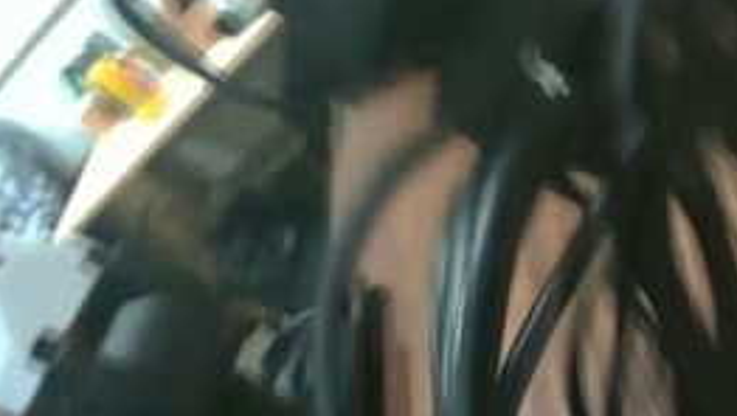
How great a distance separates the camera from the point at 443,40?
0.173 meters

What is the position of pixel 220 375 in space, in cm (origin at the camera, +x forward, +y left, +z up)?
(41.7, 6.3, -7.3)

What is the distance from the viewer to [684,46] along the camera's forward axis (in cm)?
14.5

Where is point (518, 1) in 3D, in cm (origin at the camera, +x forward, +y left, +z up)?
(16.1, -2.7, 3.7)

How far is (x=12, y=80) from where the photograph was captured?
2.810 m

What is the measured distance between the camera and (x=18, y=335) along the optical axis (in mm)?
371

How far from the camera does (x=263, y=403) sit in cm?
43.6

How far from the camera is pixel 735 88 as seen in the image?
0.489ft

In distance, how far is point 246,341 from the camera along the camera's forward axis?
0.439m

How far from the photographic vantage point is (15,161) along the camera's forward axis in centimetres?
272.1

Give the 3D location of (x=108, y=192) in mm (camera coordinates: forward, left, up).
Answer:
(2394, 644, 44)

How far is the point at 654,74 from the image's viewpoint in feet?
0.481
